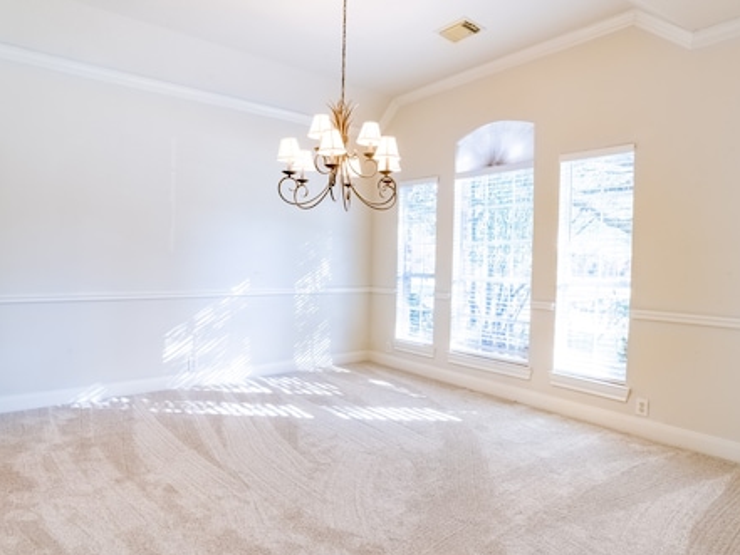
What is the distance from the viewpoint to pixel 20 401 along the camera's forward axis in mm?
3998

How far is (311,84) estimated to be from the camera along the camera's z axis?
541 centimetres

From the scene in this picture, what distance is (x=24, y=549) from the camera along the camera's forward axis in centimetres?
211

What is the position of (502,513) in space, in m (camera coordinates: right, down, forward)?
(0.66, 1.18, 2.65)

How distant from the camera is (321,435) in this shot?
3731 mm

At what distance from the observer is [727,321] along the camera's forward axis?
3637 mm

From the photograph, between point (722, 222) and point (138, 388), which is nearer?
point (722, 222)

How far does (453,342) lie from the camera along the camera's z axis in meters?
5.51

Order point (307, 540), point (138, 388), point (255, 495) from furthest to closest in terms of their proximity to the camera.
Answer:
point (138, 388) > point (255, 495) > point (307, 540)

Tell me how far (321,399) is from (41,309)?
244 cm

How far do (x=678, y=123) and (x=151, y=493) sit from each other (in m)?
4.12

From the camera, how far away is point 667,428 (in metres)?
3.89

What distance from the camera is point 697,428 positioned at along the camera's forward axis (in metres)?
3.75

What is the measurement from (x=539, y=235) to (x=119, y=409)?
149 inches

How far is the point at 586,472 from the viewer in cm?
326

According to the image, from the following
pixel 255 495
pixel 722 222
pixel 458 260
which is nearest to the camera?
pixel 255 495

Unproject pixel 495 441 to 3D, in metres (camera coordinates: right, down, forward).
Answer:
(0.87, 1.15, 3.72)

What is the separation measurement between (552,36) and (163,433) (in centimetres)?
428

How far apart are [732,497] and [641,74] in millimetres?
2881

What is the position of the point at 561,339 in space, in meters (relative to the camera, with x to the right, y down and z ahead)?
(1.59, 0.53, 4.55)

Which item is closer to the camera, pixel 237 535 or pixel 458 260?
pixel 237 535

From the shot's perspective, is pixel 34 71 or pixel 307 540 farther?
pixel 34 71

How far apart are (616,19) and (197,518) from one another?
14.3ft
